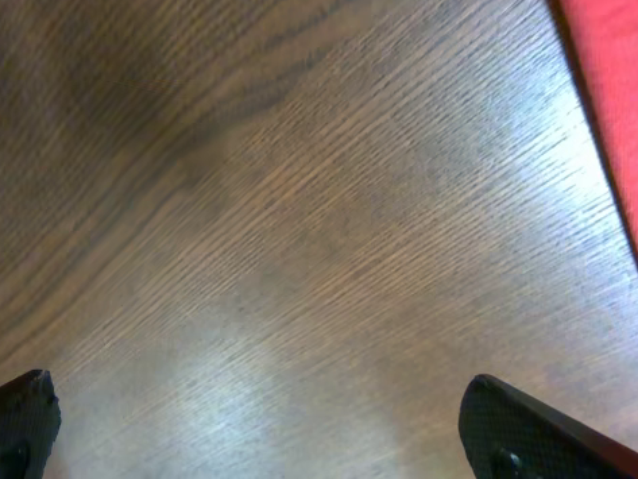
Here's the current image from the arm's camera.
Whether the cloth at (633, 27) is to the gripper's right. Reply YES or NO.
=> YES
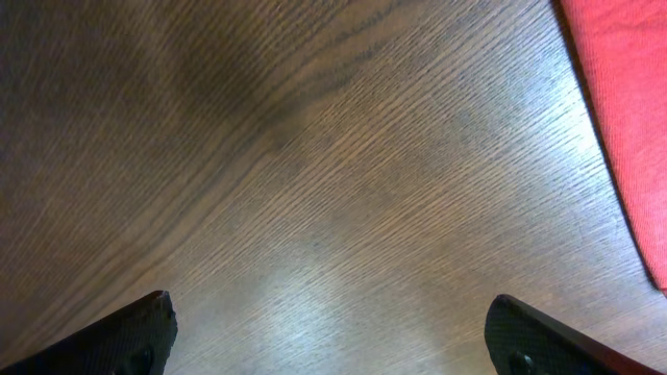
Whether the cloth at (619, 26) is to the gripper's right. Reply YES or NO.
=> YES
